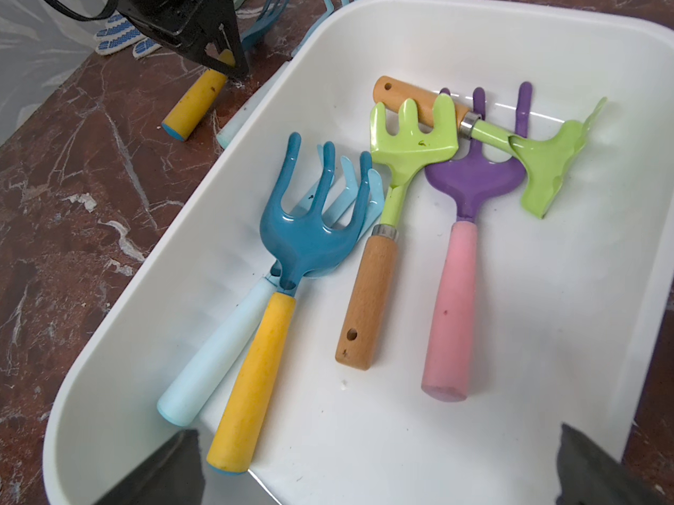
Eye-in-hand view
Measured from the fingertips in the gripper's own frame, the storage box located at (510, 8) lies 8.5 cm right, 10.9 cm up and 20.6 cm forward.
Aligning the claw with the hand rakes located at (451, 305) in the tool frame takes 4.3 cm right and 3.7 cm down.
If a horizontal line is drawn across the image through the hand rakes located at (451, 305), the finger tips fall below it.
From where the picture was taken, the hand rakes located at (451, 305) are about 20.9 cm away.
